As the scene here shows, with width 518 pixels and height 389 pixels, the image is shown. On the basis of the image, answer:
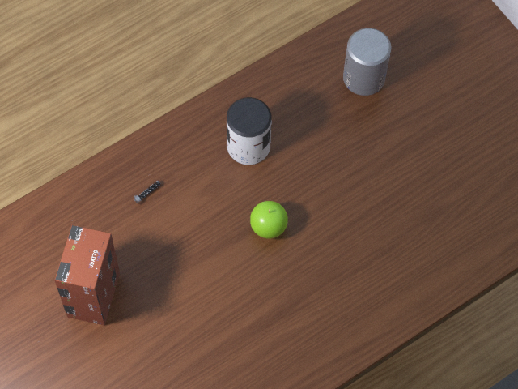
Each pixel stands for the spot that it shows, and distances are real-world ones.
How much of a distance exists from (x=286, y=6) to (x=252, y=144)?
1.00m

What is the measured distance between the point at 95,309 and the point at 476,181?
68.0cm

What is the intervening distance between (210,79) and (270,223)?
3.096 feet

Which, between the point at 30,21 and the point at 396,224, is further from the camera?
the point at 30,21

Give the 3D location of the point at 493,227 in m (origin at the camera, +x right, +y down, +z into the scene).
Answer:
(0.391, 0.055, 2.229)

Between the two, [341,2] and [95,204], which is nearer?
[95,204]

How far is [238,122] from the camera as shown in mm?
2182

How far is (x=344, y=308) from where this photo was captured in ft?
7.11

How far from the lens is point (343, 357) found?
2.13 meters

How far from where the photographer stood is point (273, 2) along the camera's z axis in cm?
314.1

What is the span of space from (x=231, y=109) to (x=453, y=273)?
0.45 m

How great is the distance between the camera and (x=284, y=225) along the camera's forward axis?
218.4 centimetres

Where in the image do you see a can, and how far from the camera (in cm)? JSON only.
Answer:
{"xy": [367, 61], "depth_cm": 223.4}

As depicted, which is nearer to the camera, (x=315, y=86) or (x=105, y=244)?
(x=105, y=244)

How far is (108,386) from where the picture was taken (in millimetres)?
2105

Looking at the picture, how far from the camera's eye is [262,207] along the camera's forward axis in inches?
85.86

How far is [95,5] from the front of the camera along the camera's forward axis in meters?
3.13

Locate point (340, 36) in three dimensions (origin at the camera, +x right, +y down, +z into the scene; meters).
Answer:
(0.145, -0.280, 2.382)
